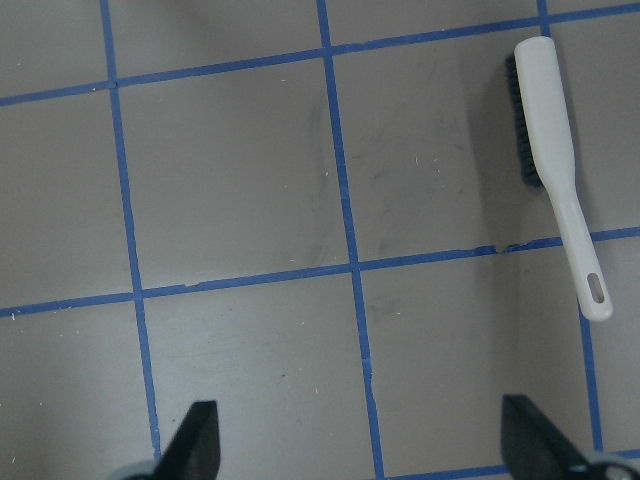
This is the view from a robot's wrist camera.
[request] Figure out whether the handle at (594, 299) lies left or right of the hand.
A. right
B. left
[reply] A. right
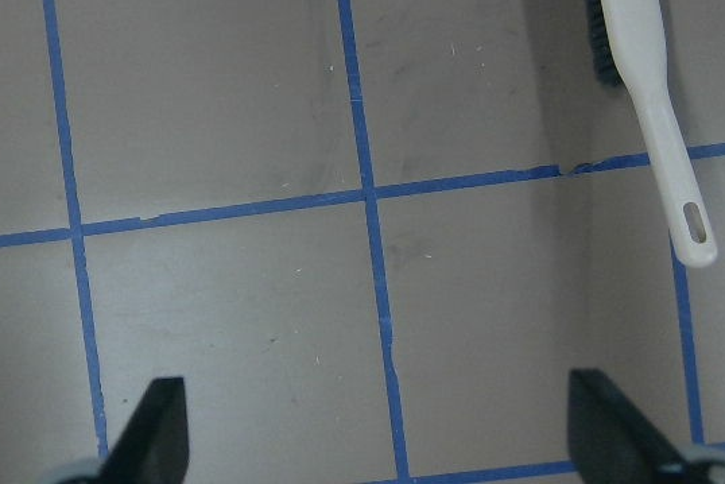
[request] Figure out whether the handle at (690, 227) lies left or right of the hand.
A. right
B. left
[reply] A. right
